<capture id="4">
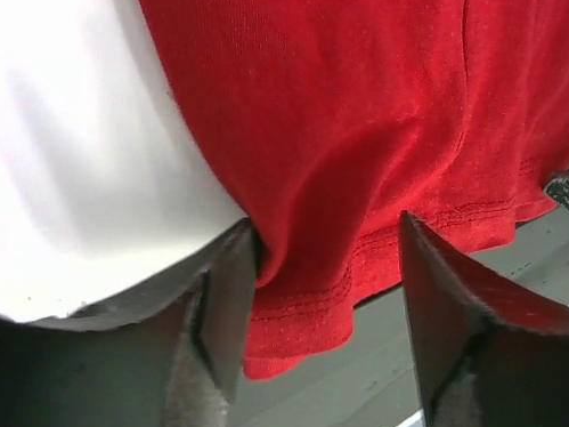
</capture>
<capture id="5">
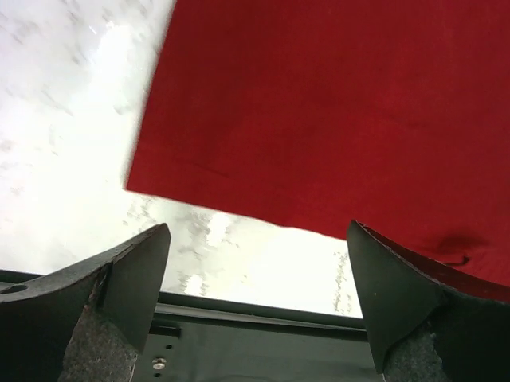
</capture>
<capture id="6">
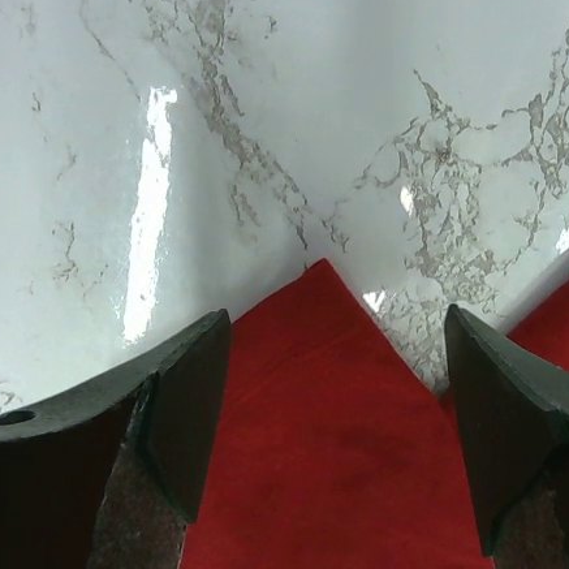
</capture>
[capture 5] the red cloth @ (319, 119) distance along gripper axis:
13 cm
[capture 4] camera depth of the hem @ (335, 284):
15 cm
